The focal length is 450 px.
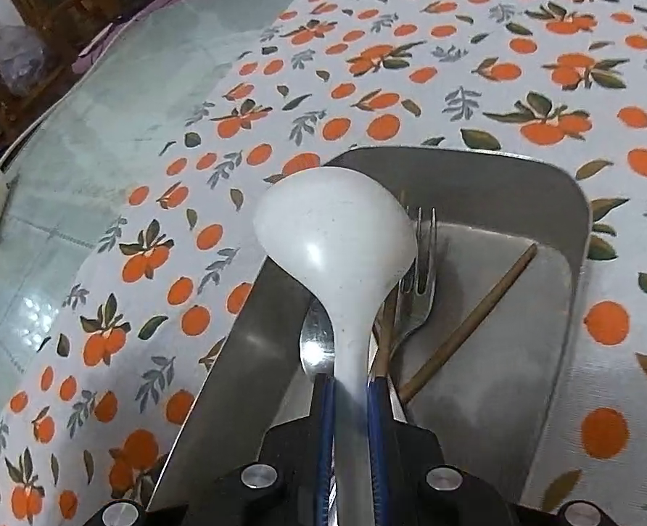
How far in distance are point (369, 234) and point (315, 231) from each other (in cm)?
1.7

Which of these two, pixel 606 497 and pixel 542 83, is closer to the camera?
pixel 606 497

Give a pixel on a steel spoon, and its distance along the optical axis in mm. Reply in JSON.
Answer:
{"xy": [315, 339], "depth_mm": 201}

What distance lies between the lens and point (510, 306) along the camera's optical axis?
18.7 cm

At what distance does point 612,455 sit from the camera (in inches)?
5.36

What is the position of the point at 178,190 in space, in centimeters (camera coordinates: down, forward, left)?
(-5.9, 34.4, 11.7)

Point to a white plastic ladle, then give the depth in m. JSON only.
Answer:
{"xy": [346, 256], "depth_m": 0.138}

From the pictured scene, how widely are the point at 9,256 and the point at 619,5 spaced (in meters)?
0.705

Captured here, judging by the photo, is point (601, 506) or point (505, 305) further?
point (505, 305)

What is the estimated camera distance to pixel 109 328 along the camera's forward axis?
11.46 inches

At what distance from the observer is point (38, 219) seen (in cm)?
46.9

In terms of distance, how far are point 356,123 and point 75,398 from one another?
0.900 feet

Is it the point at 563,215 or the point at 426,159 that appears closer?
the point at 563,215

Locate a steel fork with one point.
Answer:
[418,270]

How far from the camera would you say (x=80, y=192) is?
1.464 ft

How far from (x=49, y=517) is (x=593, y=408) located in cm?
32.5

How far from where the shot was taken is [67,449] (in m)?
0.248

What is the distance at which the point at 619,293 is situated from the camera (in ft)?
0.555

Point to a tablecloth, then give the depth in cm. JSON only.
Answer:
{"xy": [607, 31], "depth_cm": 26.3}

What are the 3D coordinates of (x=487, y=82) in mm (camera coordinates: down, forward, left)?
(-126, 275, -111)

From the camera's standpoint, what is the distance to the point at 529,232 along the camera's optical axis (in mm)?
193

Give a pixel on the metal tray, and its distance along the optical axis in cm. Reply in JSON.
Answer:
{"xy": [563, 256], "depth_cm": 18.6}
